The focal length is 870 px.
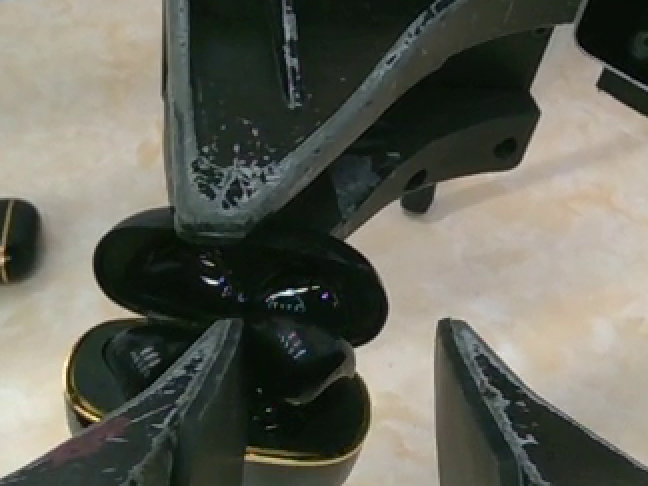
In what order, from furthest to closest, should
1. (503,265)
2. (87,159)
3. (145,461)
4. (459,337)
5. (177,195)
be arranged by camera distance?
1. (87,159)
2. (503,265)
3. (177,195)
4. (459,337)
5. (145,461)

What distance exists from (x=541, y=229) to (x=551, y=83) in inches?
6.42

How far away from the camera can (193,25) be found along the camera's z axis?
0.575ft

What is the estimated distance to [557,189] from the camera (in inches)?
21.75

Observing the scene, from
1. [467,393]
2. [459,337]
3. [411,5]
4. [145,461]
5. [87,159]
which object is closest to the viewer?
[145,461]

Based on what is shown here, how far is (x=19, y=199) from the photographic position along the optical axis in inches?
18.67

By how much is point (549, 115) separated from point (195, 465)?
1.828 ft

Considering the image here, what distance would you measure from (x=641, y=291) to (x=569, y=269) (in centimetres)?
4.3

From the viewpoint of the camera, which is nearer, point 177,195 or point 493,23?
point 177,195

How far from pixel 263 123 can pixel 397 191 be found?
60 millimetres

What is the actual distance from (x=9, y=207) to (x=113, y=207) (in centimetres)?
6.1

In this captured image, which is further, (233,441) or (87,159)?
(87,159)

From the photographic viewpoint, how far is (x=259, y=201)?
15.4 cm

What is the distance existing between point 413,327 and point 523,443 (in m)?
0.372

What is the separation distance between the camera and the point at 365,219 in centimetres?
20.5

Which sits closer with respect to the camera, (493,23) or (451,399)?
(451,399)

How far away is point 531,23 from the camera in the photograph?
206 millimetres

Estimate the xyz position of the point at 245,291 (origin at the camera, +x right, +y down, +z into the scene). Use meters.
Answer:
(-0.014, 0.009, 0.157)

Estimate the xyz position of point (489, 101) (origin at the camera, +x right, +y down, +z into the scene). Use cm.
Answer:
(4.5, -3.8, 23.0)

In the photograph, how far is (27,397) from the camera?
41.6cm

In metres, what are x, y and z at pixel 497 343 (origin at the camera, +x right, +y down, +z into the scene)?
(0.092, 0.053, 0.458)

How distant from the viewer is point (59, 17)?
0.644m

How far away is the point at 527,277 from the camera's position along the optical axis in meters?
0.494
